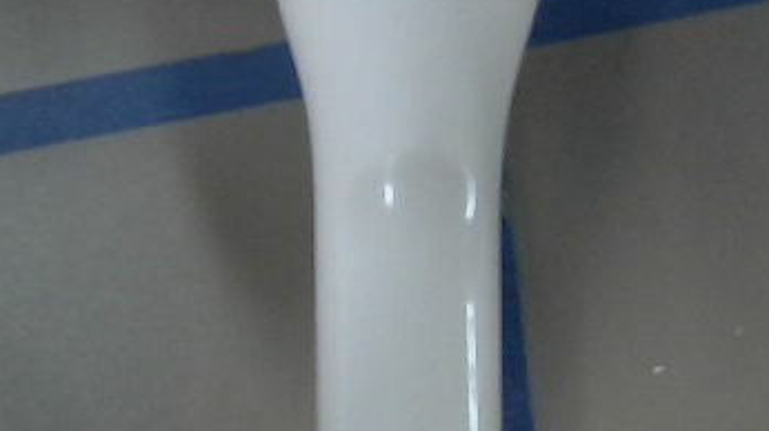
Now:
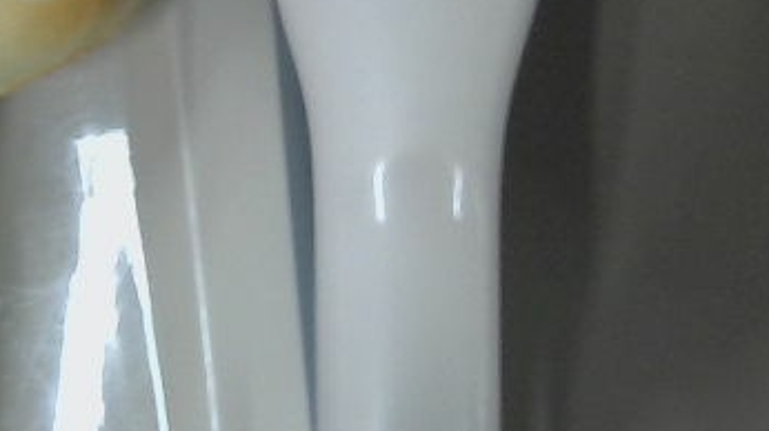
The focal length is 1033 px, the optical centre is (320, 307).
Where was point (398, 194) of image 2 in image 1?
moved
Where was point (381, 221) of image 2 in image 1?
moved
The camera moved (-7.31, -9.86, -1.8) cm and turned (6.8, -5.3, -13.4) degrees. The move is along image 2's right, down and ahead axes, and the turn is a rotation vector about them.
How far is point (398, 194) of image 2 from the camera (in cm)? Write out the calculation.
Same point in image 1: it moved, so can't triangulate
Depth by eye ≈ 12.5 cm
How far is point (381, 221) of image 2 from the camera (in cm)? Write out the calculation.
Same point in image 1: it moved, so can't triangulate
Depth by eye ≈ 12.6 cm
